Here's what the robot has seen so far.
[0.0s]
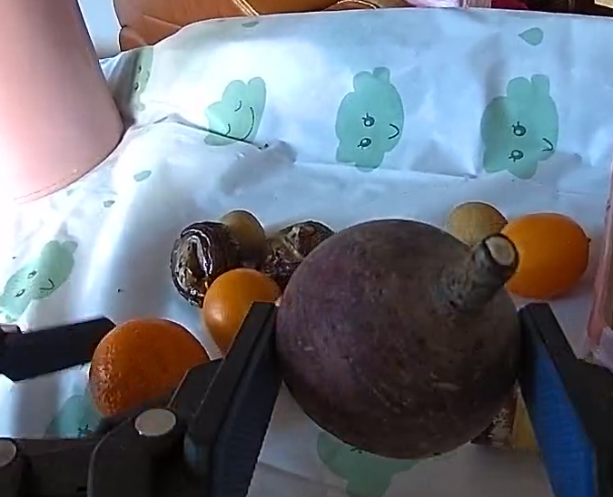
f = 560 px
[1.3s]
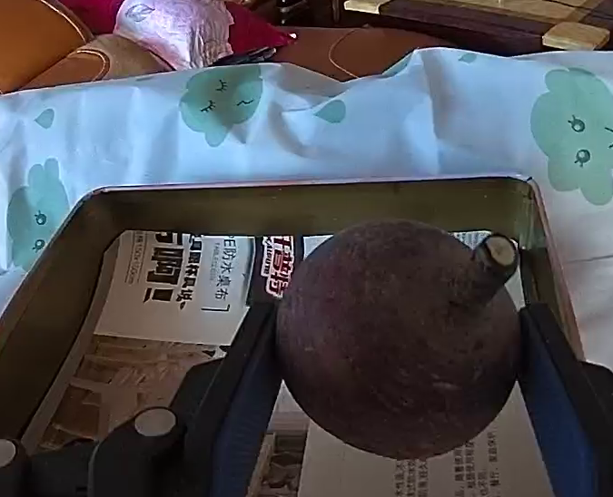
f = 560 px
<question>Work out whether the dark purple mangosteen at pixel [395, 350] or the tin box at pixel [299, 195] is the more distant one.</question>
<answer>tin box</answer>
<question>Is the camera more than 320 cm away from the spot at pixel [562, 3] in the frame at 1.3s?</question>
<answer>no</answer>
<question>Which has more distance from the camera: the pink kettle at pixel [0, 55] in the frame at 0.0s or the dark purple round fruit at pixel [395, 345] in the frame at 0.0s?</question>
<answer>pink kettle</answer>
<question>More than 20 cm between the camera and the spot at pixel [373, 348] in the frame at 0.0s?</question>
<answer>no</answer>
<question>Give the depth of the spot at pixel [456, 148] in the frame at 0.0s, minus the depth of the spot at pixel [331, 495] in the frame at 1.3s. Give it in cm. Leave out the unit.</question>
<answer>12.9</answer>
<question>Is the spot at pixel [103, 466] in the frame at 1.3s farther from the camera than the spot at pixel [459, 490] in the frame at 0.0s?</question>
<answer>no</answer>
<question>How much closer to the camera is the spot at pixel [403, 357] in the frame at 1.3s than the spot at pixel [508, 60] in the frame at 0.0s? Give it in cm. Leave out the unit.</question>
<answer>19.3</answer>
